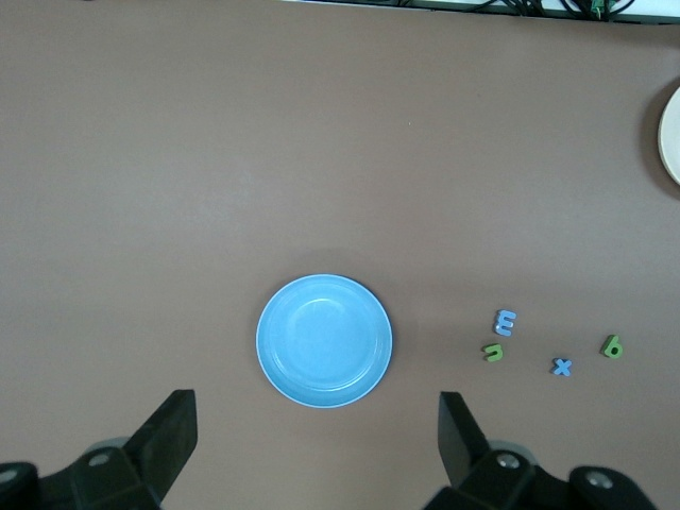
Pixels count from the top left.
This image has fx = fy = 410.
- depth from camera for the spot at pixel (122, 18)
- 60.7 centimetres.
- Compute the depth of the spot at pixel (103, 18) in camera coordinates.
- 60.7 centimetres.
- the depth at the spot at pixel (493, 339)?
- 62.6 centimetres.
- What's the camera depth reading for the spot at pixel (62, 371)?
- 63.4 centimetres.
